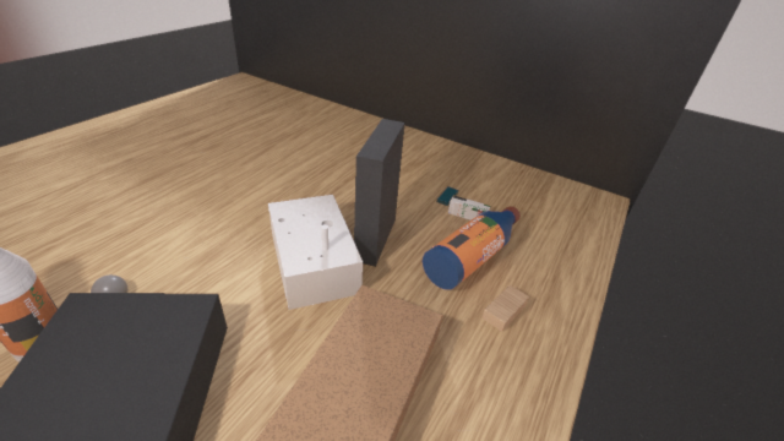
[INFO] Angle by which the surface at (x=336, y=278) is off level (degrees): 90
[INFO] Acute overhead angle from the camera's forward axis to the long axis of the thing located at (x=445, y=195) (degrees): 26
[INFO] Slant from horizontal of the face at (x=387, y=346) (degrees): 0
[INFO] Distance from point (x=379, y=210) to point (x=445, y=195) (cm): 25.1
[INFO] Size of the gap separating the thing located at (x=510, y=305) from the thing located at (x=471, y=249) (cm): 4.9
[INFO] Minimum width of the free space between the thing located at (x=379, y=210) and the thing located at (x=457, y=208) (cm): 10.1
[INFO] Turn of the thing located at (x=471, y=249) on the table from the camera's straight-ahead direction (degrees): 40
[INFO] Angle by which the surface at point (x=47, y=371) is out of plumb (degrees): 90
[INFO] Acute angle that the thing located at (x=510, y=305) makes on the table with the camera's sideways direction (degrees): 47
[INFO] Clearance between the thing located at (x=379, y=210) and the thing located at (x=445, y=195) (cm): 10.0
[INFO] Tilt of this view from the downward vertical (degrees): 53
